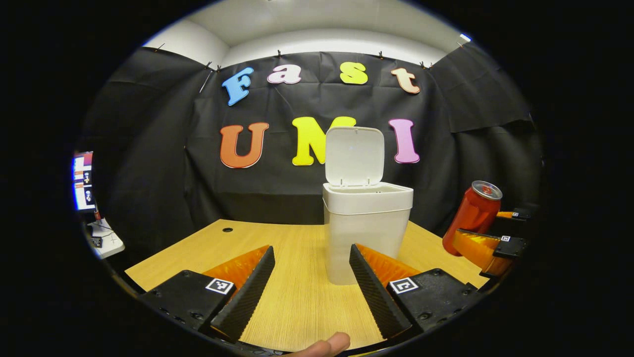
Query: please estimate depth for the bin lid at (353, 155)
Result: Roughly 454 mm
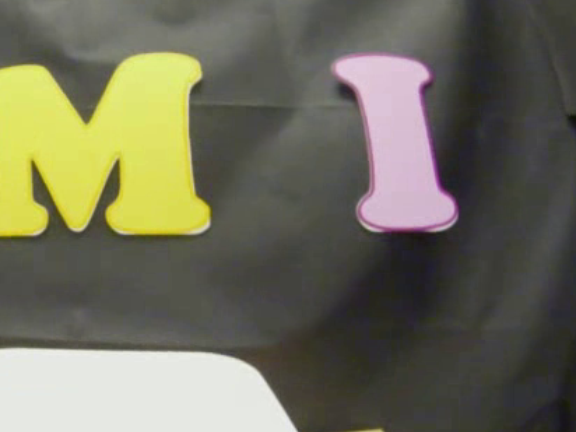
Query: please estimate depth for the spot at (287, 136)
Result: Roughly 666 mm
